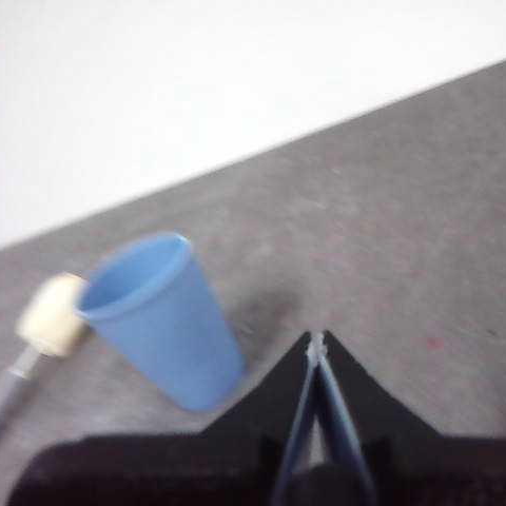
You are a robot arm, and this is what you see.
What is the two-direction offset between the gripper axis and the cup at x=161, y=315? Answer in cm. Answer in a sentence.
The alignment correction needed for the cup at x=161, y=315 in the gripper frame is 9.5 centimeters to the left and 7.0 centimeters down.
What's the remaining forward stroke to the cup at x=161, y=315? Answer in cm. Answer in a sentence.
In the gripper's forward direction, the gap from the tips to the cup at x=161, y=315 measures 14.2 centimeters.
